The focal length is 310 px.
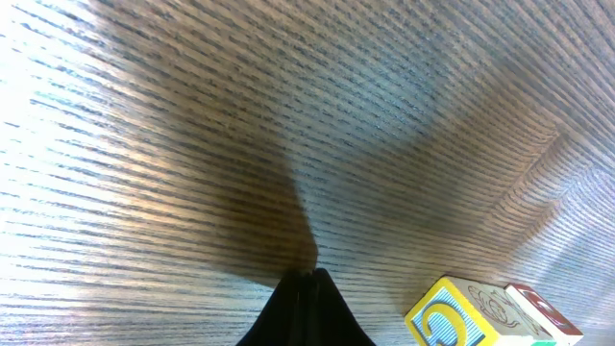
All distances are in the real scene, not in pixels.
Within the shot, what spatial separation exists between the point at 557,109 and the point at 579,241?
4.09 inches

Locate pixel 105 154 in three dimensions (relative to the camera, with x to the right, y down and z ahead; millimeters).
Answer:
(-40, -4, 60)

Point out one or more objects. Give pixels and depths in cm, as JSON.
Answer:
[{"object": "yellow-faced cube", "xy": [452, 317], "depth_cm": 11.9}]

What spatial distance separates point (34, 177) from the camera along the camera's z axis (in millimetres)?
58

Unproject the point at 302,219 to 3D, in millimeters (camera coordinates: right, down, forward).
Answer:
(-2, 13, 86)

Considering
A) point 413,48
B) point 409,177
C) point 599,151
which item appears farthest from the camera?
point 599,151

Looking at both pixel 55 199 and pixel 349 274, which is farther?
pixel 349 274

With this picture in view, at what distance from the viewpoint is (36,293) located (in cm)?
7.1

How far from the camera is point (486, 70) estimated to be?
8.1 cm

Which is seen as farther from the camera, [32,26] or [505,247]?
[505,247]

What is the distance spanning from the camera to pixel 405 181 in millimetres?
92

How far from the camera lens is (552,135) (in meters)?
0.105

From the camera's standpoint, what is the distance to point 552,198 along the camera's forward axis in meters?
0.127

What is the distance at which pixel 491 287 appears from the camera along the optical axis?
0.476 ft

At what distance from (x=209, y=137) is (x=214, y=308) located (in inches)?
2.22

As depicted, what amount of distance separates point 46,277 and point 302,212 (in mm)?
61

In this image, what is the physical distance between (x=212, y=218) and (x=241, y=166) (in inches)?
0.62

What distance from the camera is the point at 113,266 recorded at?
74 millimetres
